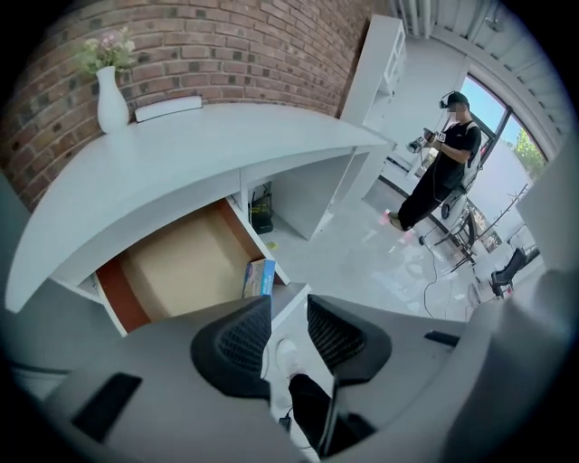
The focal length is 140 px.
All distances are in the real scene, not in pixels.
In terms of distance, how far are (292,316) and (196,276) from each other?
0.607 metres

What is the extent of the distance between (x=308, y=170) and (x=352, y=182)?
0.399m

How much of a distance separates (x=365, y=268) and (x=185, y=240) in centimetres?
120.6

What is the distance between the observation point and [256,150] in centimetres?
20.7

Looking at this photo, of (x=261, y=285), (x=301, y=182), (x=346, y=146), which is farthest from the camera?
(x=301, y=182)

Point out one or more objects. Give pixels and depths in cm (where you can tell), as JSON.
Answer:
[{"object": "window", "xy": [510, 127]}, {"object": "small blue box", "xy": [259, 276], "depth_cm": 24.3}]

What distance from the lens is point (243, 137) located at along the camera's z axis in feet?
0.763

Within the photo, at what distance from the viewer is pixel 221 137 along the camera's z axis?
0.714 feet

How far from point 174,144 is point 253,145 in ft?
0.476

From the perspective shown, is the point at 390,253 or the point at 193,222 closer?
the point at 193,222

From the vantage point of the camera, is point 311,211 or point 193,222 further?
point 311,211

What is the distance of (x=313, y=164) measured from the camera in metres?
0.718

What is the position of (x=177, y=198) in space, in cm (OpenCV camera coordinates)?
(-13.2, -3.8, 13.3)

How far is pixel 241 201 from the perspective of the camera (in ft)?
0.814

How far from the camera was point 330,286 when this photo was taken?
0.899m

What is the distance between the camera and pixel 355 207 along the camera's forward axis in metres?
1.567

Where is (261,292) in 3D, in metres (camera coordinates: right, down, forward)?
(-0.049, 0.106, 0.220)

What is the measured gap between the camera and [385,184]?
2341 millimetres
